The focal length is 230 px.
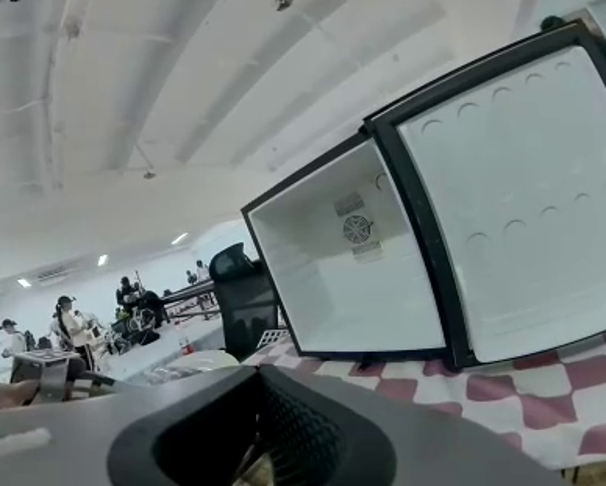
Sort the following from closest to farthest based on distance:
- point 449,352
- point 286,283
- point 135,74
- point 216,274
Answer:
point 449,352
point 286,283
point 216,274
point 135,74

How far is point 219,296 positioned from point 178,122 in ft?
11.664

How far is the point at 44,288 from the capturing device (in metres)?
3.158

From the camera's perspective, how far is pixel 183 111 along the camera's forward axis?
10.910ft

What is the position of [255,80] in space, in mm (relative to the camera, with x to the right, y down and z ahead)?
(-691, -2670, 3401)

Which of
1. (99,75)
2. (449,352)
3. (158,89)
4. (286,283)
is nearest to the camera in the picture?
(449,352)

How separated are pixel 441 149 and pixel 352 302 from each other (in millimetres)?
583

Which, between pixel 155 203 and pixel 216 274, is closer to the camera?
pixel 216 274

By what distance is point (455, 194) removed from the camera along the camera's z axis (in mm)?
350

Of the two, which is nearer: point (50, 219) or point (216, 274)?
point (216, 274)

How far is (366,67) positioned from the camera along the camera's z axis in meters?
3.808

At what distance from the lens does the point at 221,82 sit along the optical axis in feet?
10.308

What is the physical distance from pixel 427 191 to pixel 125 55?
3.500 m

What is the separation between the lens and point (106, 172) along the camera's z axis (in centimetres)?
349.6

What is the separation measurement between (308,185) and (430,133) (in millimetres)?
312

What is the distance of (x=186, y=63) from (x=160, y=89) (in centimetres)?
51.5

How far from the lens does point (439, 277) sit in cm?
38.7

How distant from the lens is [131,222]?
394.6cm

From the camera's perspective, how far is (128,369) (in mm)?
1007

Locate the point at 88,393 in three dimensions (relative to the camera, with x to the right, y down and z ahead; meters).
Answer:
(-0.232, 0.168, 0.166)

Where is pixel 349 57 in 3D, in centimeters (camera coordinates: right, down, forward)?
(88.0, -314.0, 349.3)

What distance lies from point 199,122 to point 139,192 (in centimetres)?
189.0
